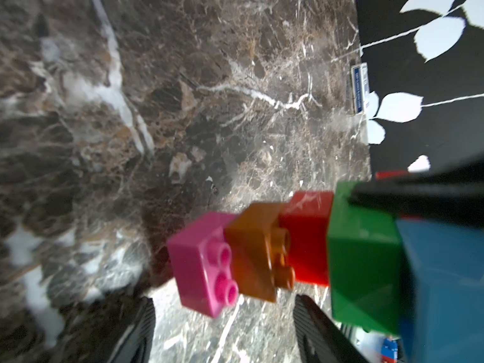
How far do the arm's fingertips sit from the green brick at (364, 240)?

About 2.5 inches.

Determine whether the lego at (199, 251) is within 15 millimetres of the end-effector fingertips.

no

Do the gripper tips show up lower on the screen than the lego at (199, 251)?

Yes.

